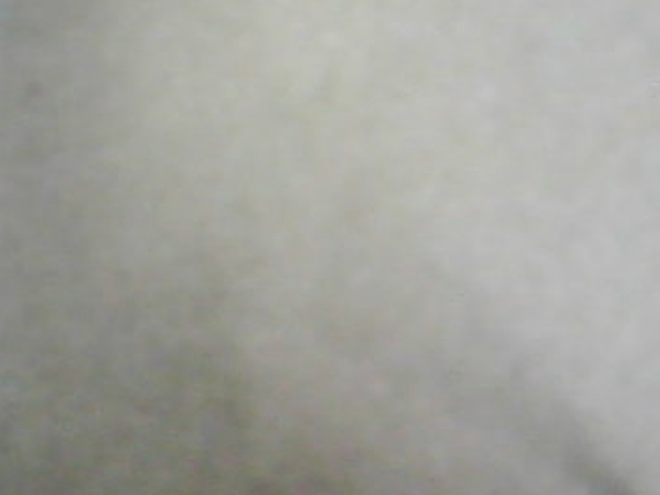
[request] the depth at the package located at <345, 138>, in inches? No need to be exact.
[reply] 3 in
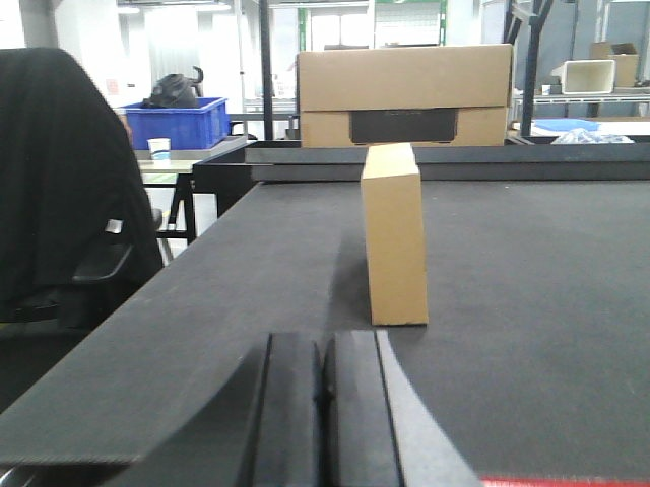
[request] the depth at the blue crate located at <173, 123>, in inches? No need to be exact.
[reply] 69 in
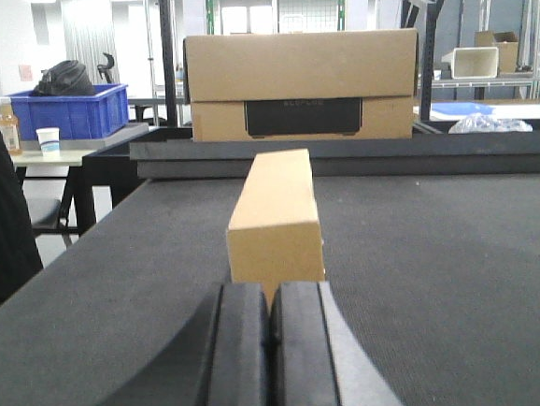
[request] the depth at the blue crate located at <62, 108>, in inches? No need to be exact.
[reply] 60 in
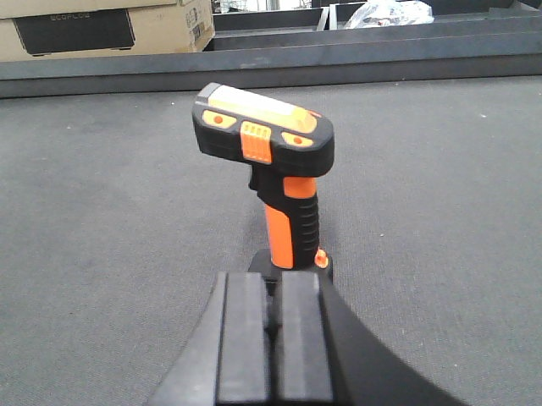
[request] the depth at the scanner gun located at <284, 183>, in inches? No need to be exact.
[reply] 12 in
